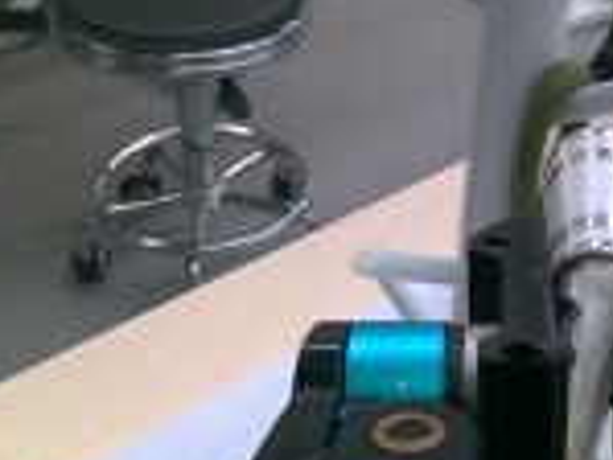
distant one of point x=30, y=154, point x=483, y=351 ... point x=30, y=154
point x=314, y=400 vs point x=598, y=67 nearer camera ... point x=314, y=400
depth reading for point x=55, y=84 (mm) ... 1882
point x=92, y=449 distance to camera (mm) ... 395
